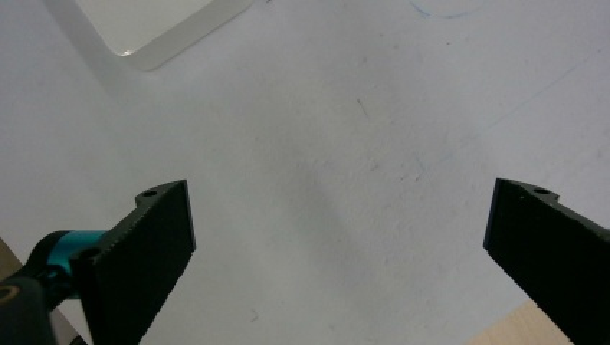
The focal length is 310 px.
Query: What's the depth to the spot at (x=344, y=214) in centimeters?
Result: That's 20.9cm.
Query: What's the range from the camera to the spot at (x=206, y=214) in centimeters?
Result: It's roughly 20.3cm from the lens.
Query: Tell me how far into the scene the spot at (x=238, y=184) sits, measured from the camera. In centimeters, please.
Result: About 20.3cm from the camera.
